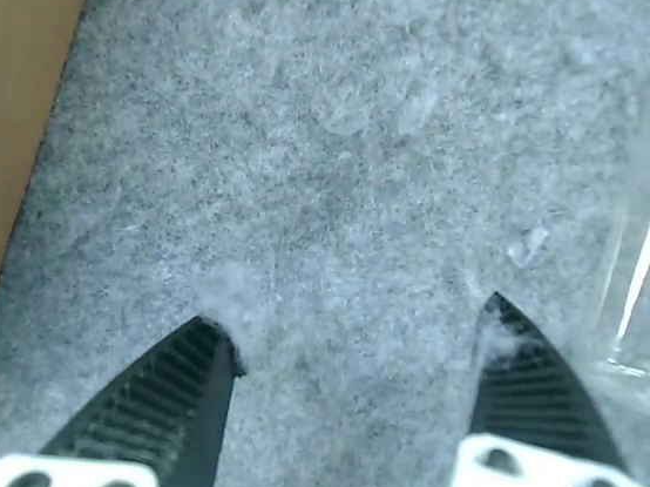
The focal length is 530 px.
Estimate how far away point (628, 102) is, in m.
0.135
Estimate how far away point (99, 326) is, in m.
0.151
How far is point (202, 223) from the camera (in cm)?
14.6
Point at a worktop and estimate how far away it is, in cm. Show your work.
Position in the image: (370, 126)
Edge pixels: (14, 231), (620, 231)
Apparent span = 620 − 14 = 606 px
True span ≈ 16.4 cm
Depth = focal length × true span / apparent span = 530 × 16.4 / 606 = 14.3 cm
